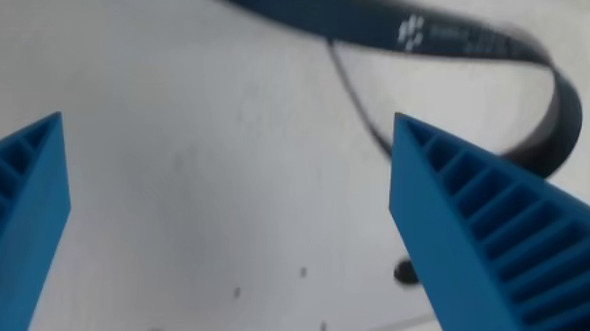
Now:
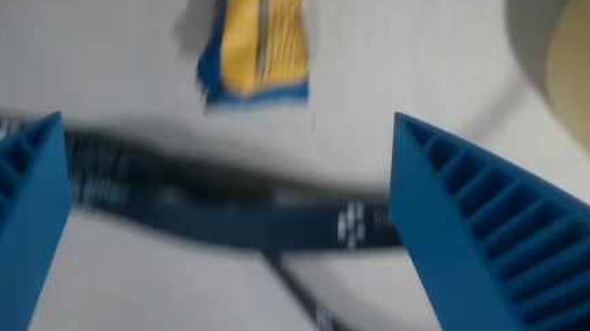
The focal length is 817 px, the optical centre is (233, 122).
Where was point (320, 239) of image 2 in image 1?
[381, 39]
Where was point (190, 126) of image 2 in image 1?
out of view
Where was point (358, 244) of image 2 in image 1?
[414, 48]
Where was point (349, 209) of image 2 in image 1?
[411, 20]
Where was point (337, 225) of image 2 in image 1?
[398, 30]
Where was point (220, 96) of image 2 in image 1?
out of view
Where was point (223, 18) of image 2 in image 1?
out of view
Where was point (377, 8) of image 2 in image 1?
out of view
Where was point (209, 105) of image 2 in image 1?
out of view
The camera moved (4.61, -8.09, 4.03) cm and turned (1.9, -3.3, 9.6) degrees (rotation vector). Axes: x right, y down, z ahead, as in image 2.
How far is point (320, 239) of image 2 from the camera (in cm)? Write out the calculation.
Match in image 1: (381, 39)
Lens distortion: small
Without the rotation = (381, 39) rotated by (-1.9, 3.3, -9.6) degrees = (415, 38)
Disparity in y = 38 - 239 = -201 px
Pixels from centre = 38 - 122 = -84 px
Depth = (focal length × move down - pixels from centre × move ahead) / disparity = (817 × (-8.09) - (-84) × 4.03) / (-201) = (-6609.53 - (-338.52)) / (-201) = -6271.01 / (-201) = 31.2 cm
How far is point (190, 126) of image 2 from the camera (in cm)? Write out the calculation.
Match in image 1: out of view, so can't triangulate
Depth by eye ≈ 31.3 cm
